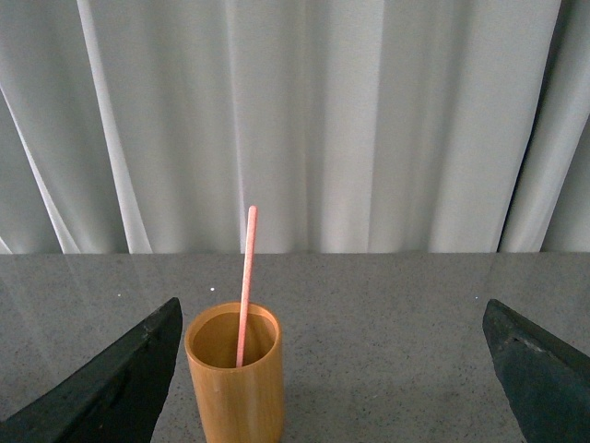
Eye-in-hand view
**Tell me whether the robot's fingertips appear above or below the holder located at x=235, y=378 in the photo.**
above

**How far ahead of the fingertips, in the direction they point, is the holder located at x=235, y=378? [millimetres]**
104 mm

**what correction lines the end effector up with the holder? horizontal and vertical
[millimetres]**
54 mm to the left; 167 mm down

